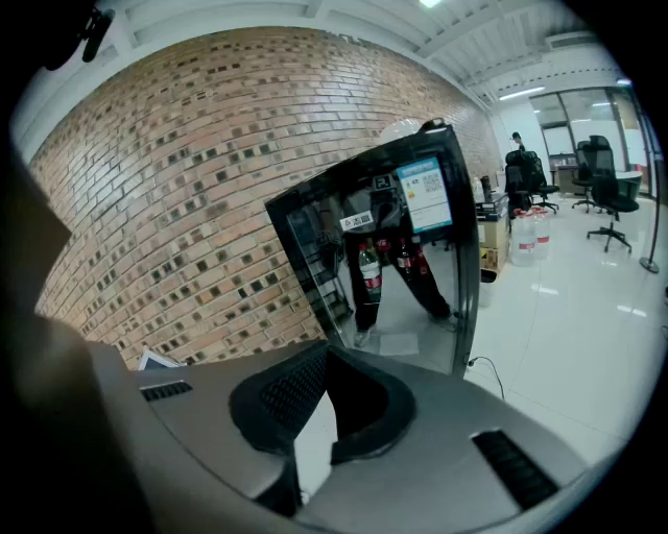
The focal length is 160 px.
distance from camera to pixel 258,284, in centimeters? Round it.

Approx. 65 cm

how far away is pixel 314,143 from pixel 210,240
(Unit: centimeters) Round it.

Approx. 65 cm

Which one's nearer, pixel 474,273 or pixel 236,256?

Pixel 474,273

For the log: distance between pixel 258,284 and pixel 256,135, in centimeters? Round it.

Approx. 67 cm

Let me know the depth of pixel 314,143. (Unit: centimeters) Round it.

Approx. 67 cm

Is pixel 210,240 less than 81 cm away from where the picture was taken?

Yes

